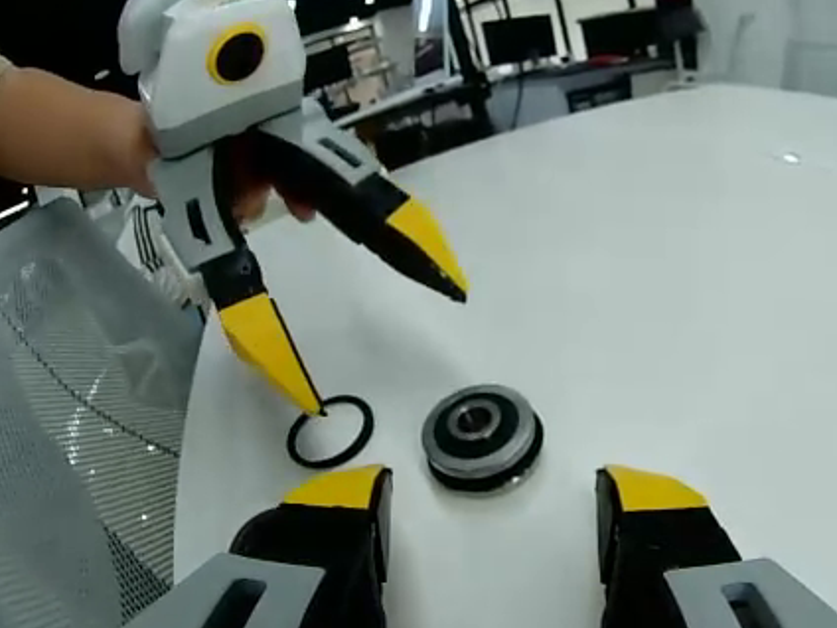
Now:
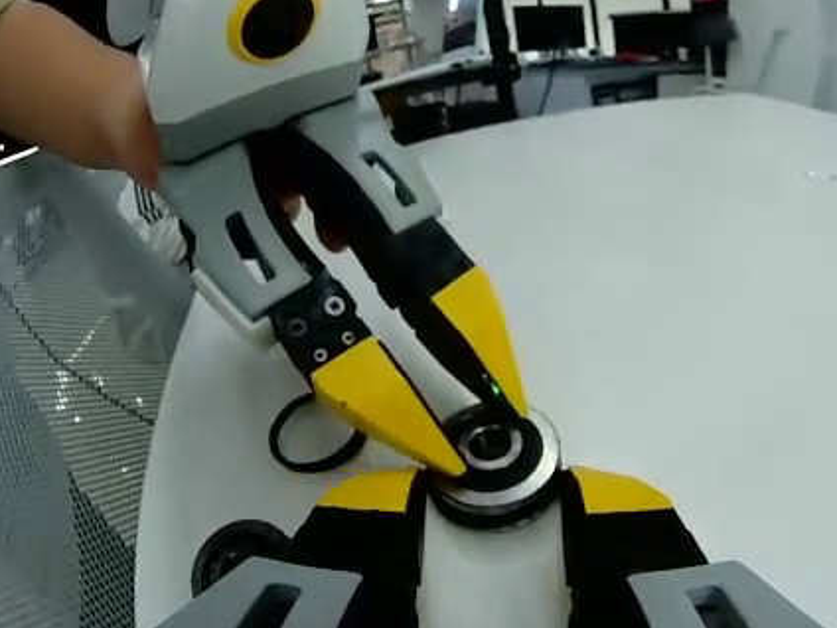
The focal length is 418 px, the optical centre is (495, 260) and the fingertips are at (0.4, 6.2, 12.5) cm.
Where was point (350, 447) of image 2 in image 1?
[358, 442]
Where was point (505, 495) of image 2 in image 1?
[489, 460]
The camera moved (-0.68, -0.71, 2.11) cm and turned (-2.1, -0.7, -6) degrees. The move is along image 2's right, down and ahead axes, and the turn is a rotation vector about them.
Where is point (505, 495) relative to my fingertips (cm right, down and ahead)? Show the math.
Match in image 1: (489, 460)
Lens distortion: too large to triangulate
Depth by eye ≈ 10.4 cm
Right of the camera ≈ 0.3 cm
Down from the camera ≈ 6.6 cm
Offset = (right, down, depth) - fingertips = (0.3, 6.6, 10.4) - (0.4, 6.2, 12.5) = (-0.1, 0.4, -2.1) cm
Between the fingers? yes
